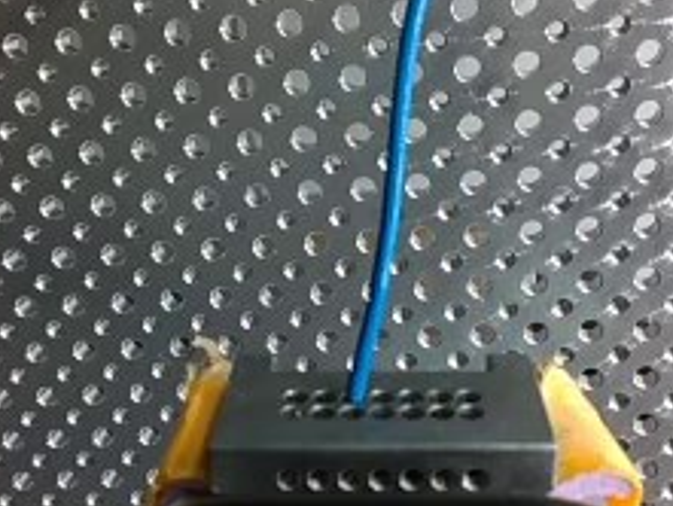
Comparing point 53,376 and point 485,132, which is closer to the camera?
point 485,132

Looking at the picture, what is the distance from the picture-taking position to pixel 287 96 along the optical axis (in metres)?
0.326

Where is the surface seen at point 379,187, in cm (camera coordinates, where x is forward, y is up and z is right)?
(33.2, 2.4, 1.6)

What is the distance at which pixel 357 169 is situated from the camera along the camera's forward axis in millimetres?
331

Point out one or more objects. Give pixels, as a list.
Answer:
- black connector block (388, 455)
- blue cable (394, 190)

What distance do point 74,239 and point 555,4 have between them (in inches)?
7.74

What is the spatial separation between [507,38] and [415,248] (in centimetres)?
8.1

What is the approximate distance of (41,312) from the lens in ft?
1.212

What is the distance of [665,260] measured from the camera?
0.327m

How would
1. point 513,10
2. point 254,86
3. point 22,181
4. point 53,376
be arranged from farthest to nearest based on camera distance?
1. point 53,376
2. point 22,181
3. point 254,86
4. point 513,10

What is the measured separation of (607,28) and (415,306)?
0.392ft

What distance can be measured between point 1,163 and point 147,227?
59 mm

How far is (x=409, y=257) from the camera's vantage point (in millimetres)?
340

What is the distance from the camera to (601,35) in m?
0.304

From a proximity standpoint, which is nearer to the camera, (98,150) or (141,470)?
(98,150)

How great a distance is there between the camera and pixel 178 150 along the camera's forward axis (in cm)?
33.8

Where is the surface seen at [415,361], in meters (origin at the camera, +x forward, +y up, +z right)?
(0.355, -0.042, 0.031)

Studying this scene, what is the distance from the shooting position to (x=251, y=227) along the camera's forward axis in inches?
13.56
